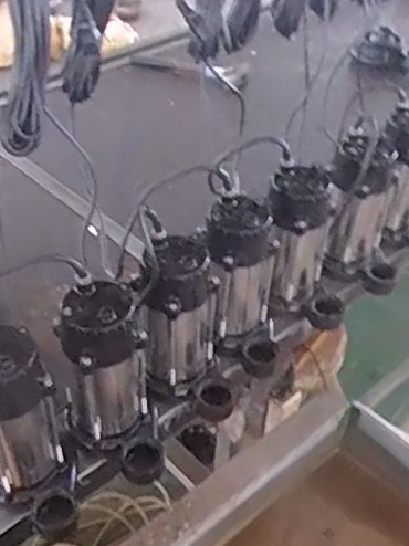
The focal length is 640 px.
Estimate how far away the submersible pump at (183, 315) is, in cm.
86.3
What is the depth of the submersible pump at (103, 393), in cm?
79.8
